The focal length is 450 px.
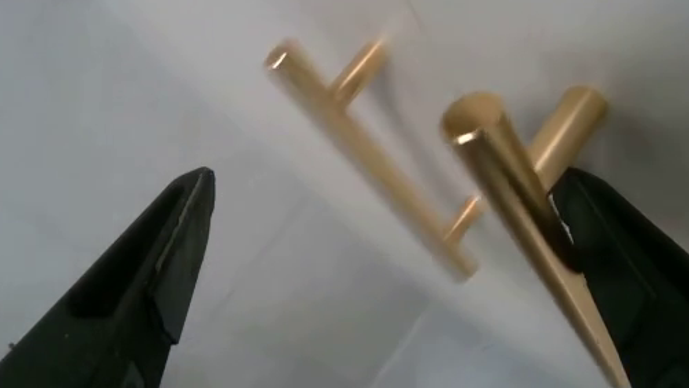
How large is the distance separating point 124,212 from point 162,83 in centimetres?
15.4

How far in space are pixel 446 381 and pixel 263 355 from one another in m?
0.323

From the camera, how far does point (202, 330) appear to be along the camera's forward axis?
0.627 meters

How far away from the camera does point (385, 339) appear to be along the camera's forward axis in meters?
0.835

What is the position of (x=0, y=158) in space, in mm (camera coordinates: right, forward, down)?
(-336, 444, -34)

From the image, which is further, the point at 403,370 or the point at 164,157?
the point at 403,370

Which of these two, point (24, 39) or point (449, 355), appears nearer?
point (24, 39)

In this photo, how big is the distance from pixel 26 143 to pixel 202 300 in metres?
0.283

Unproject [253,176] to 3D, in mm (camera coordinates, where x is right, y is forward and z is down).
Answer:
(-116, 582, -22)

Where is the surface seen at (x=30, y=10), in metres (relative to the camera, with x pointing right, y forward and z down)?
(-0.288, 0.415, -0.169)

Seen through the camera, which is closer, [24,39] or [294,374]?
[24,39]

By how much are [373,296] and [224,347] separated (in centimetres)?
26.0

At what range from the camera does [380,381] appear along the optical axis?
2.792 feet

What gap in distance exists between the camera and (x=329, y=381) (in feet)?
2.598

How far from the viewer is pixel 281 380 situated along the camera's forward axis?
28.85 inches

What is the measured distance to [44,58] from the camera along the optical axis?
0.432 m

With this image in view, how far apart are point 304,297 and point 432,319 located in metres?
0.292

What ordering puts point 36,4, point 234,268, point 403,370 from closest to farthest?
point 36,4 → point 234,268 → point 403,370

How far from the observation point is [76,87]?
0.453 m

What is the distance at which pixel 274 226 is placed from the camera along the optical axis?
62.4 centimetres

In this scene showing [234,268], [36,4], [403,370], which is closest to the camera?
[36,4]

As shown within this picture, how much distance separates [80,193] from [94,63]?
5.46 inches

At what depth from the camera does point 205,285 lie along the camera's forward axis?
60.6cm
